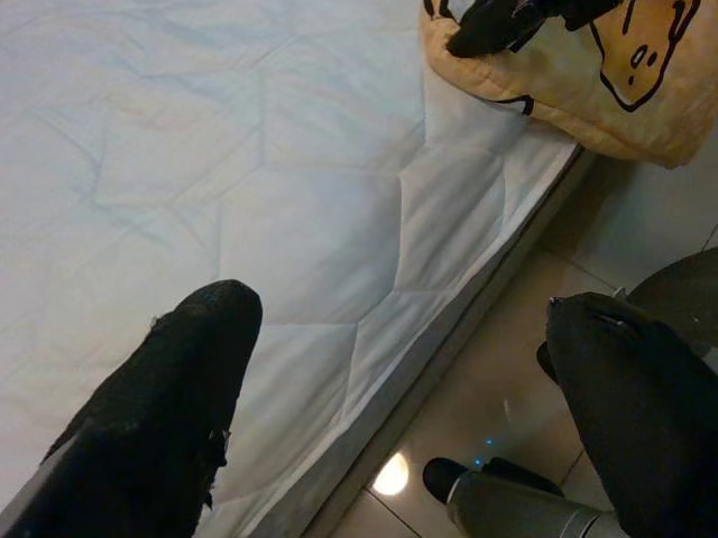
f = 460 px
**Check whether the point at column 461, row 150 lies at a greater depth than the point at column 590, row 214. Answer in JSON.**
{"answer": false}

**How far is the point at column 659, row 364 from where the picture was taken? Report lengths in mm. Answer in JSON.**
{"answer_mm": 72}

**Depth to the point at column 516, row 516, please. Report lengths in mm. Answer in JSON.**
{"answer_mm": 359}

**How far into the scene is the point at column 21, row 439, counting from the camera? Report lengths in mm. Answer in JSON.**
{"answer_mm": 273}

